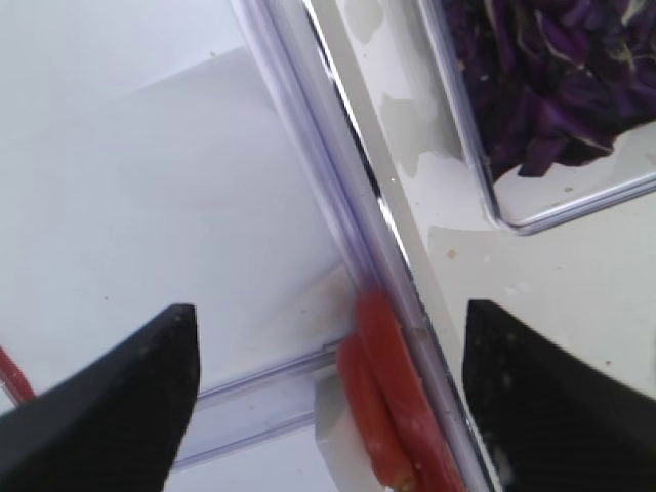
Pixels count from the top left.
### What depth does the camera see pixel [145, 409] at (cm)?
About 9.0 cm.

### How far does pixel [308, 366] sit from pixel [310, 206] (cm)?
About 7.5 cm.

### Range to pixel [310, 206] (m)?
About 0.197 m.

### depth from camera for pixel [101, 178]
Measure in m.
About 0.192 m.

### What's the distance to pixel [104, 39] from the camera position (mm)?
About 174 mm.

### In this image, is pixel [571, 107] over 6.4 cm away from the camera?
Yes.

